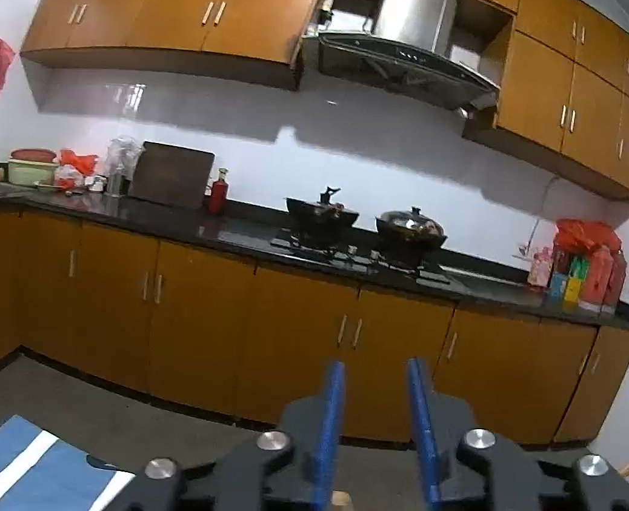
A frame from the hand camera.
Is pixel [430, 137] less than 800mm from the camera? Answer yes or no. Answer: No
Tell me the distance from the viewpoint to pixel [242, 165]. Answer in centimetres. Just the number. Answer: 180.7
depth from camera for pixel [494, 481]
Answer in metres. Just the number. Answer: 0.057
